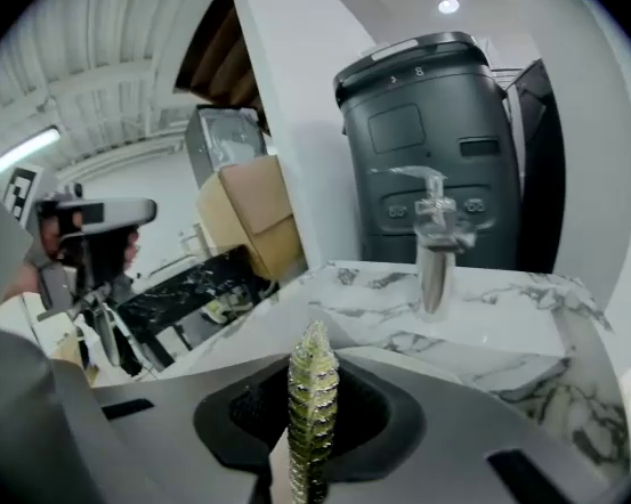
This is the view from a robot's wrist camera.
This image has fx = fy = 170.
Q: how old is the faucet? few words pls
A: Can't tell from the photo
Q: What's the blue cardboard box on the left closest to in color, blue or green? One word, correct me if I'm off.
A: Brown
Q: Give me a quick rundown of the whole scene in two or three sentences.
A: The camera looks out over its gripper, with a ridged yellow-green piece in the middle, toward a marble-patterned counter with a metal faucet and a big lidded bin behind it. On the left, past a white wall edge, there's a cardboard box, a black marbled surface and a hand holding some kind of device. The room has a white corrugated ceiling with a bright tube light.
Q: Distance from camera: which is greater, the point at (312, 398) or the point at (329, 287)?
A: The point at (329, 287)
